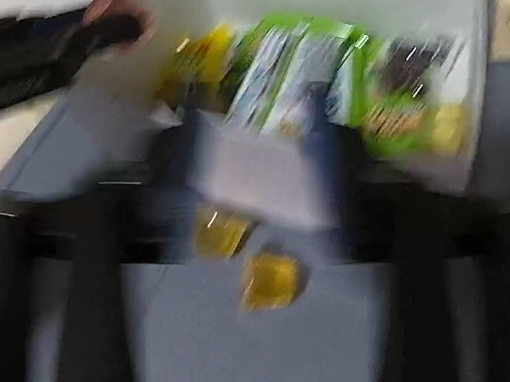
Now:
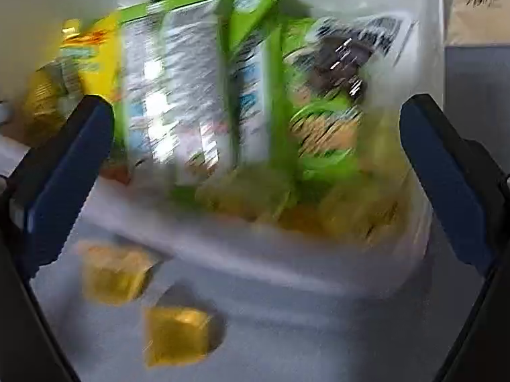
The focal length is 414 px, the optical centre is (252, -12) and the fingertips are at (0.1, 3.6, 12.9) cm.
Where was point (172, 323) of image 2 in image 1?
[267, 270]
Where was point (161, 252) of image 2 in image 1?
[255, 217]
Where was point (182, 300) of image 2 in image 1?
[275, 251]
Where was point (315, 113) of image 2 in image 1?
[387, 108]
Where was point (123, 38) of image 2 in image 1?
[236, 45]
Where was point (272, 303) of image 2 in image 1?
[347, 256]
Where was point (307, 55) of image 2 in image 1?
[380, 65]
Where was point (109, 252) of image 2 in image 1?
[213, 216]
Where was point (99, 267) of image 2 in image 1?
[209, 223]
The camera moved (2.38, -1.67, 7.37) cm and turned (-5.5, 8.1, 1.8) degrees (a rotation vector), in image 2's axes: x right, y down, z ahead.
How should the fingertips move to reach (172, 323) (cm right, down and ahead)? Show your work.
Match in image 1: (267, 270)
Lens distortion: too large to triangulate
Estimated depth ≈ 15.6 cm
Right of the camera ≈ -4.1 cm
Down from the camera ≈ 17.0 cm
From the fingertips = (right, down, depth) - fingertips = (-4.1, 17.0, 15.6) - (0.1, 3.6, 12.9) = (-4.2, 13.4, 2.7) cm
Is that point where the fingertips would close? no
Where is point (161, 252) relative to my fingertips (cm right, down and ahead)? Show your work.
Match in image 1: (255, 217)
Lens distortion: too large to triangulate
Estimated depth ≈ 21.0 cm
Right of the camera ≈ -5.6 cm
Down from the camera ≈ 16.0 cm
From the fingertips = (right, down, depth) - fingertips = (-5.6, 16.0, 21.0) - (0.1, 3.6, 12.9) = (-5.7, 12.4, 8.1) cm
Is that point where the fingertips would close? no
